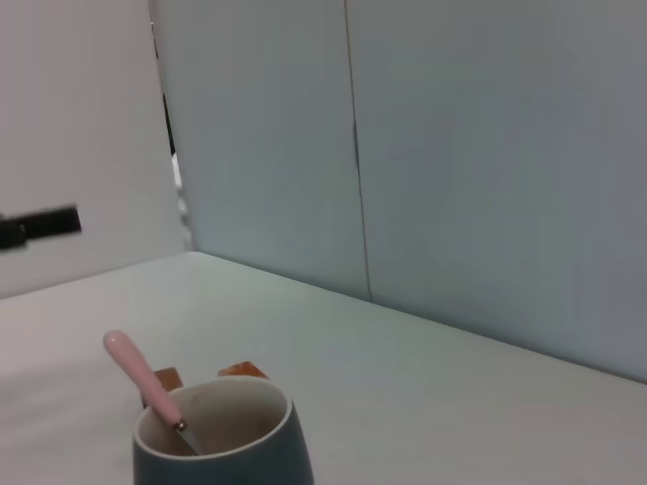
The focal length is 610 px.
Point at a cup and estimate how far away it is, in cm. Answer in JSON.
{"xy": [241, 416], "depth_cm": 32.7}
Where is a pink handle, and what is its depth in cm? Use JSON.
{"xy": [149, 384], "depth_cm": 31.3}
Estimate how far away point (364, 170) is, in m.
0.66
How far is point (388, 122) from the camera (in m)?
0.62
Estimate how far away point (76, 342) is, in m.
0.66
